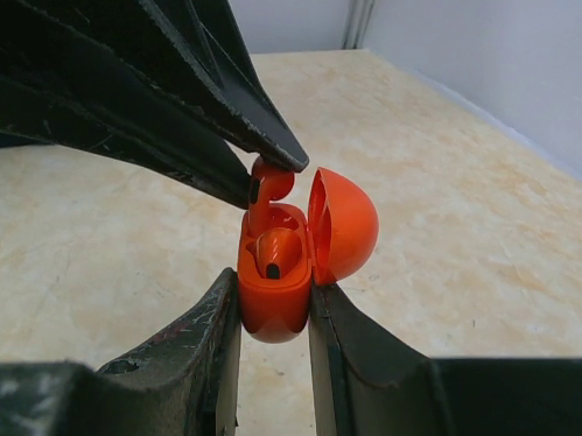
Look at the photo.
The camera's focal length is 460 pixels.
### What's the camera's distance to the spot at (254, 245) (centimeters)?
13.4 centimeters

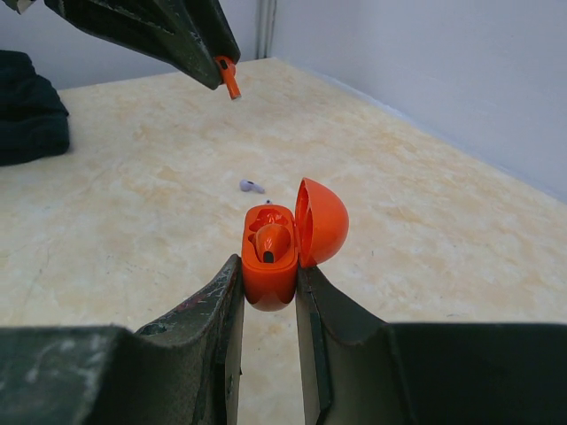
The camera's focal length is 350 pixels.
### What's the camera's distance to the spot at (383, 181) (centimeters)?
50.7 centimeters

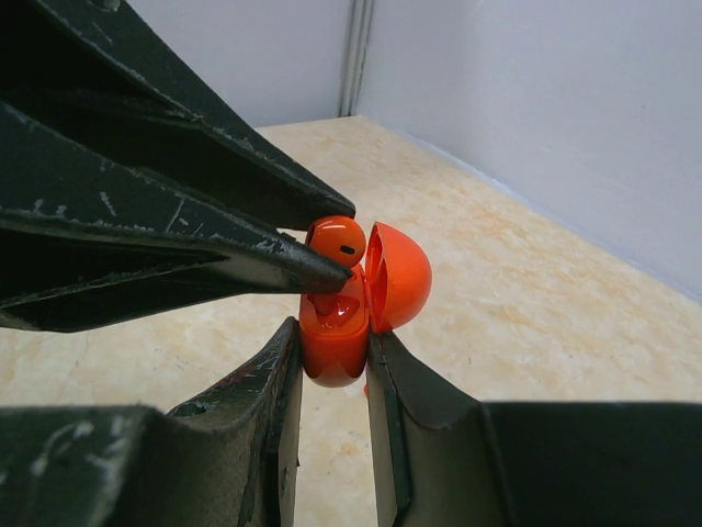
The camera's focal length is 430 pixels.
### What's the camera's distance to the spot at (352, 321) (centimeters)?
12.3 centimeters

